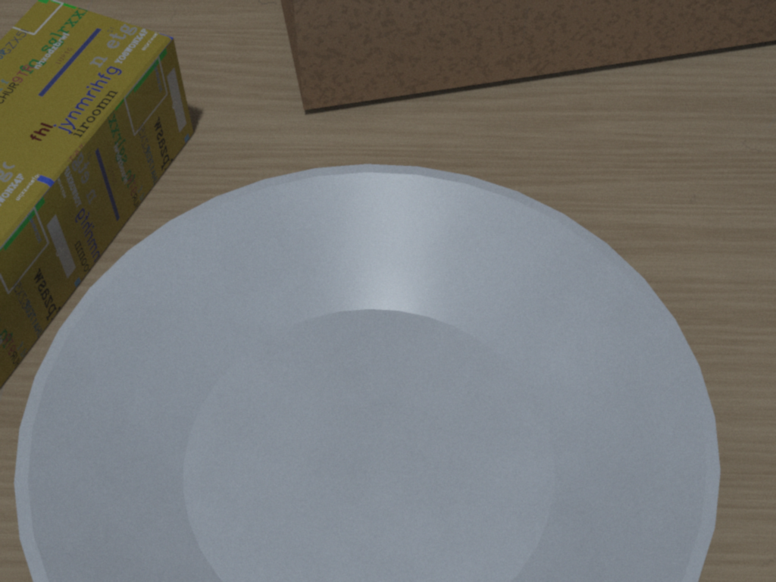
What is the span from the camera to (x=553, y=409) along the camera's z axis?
0.29 metres

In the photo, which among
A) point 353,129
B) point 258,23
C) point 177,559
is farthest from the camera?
point 258,23

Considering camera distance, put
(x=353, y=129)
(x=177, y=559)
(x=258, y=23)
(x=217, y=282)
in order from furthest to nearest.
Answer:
1. (x=258, y=23)
2. (x=353, y=129)
3. (x=217, y=282)
4. (x=177, y=559)

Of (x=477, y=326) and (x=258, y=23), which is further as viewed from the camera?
(x=258, y=23)

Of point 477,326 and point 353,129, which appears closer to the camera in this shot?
point 477,326

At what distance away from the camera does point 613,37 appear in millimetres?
359

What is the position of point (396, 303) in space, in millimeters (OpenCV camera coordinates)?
(2, 3, 313)

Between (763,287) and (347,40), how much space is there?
0.14m

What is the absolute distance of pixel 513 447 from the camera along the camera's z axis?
28.8cm

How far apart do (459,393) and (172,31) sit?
0.17 m

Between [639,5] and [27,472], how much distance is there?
0.22 meters

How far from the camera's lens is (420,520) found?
0.28 m

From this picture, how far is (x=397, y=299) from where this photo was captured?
31.3 cm

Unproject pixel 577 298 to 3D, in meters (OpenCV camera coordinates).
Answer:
(0.049, 0.002, 0.299)

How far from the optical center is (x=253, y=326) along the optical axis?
0.31 meters

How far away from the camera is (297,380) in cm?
30.0

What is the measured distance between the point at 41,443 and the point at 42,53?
0.373 ft

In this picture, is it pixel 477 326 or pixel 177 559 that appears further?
pixel 477 326

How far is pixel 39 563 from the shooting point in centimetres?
25.2

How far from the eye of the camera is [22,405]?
301 mm

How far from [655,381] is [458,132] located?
4.37 inches

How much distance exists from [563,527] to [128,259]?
0.419 ft

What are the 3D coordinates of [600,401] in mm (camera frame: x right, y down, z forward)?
(52, 27, 288)
